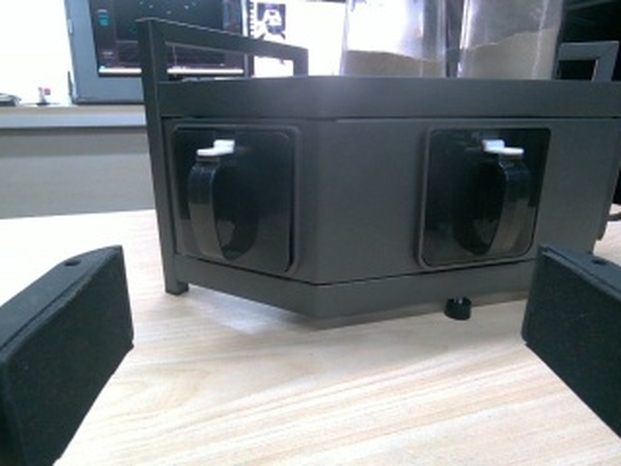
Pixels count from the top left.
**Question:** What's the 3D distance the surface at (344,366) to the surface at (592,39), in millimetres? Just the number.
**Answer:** 1542

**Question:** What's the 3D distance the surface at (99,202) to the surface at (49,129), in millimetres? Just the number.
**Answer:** 292

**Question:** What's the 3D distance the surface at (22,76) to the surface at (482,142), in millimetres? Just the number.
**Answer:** 3284

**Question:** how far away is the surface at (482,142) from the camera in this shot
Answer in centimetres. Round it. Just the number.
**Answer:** 23

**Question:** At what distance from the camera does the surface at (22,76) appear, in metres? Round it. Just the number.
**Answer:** 2.65

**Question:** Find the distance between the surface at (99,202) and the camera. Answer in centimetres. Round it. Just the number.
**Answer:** 148

